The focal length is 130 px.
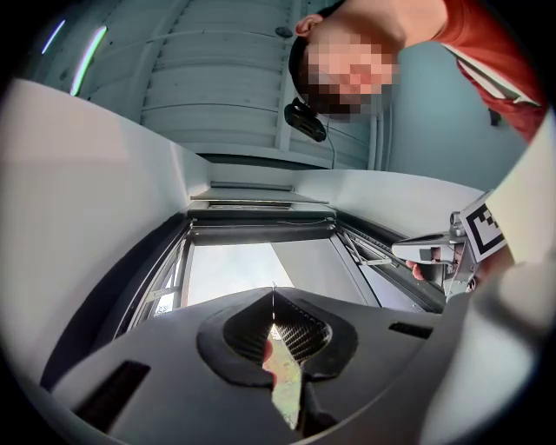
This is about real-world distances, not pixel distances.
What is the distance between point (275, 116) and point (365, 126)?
1493 millimetres

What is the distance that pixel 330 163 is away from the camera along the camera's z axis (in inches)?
56.90

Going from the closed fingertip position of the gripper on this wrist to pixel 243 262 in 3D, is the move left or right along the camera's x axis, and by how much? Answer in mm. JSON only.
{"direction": "left", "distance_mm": 133}

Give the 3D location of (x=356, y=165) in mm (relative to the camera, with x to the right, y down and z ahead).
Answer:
(1223, -868, 1774)

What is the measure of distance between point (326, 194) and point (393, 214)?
44.4cm

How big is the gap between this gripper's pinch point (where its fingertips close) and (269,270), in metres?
0.382

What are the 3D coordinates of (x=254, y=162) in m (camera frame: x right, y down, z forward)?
(-0.222, -0.586, 1.222)

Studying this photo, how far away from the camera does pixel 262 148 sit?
1168mm

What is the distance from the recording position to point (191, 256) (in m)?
0.412

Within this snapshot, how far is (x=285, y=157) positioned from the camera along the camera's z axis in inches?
49.95

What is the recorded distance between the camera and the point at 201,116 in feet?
3.434

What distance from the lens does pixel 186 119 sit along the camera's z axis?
100.5cm

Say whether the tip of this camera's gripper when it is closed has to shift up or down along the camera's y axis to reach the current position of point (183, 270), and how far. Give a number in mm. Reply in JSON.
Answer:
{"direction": "down", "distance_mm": 99}

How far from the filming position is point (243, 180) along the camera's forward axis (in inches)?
43.75

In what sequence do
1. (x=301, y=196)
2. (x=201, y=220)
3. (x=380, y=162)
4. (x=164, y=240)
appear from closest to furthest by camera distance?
(x=164, y=240) < (x=201, y=220) < (x=301, y=196) < (x=380, y=162)

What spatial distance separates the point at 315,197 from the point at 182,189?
80.2 cm

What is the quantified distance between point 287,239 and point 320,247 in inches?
6.99

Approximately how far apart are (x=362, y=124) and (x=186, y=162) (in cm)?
242.4

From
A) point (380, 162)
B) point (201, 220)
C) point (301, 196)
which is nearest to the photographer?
point (201, 220)

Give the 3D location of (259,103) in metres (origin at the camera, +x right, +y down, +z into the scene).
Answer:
(-0.203, -1.316, 1.176)

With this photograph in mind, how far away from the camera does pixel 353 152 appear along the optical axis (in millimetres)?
1683

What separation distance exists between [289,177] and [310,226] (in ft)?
2.548

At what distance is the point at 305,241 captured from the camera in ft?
2.049

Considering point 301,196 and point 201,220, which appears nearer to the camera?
point 201,220

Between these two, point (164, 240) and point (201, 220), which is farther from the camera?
point (201, 220)

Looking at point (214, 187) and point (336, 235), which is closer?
point (336, 235)

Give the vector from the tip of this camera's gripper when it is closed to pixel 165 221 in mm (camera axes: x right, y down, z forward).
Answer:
(-330, -54, 203)
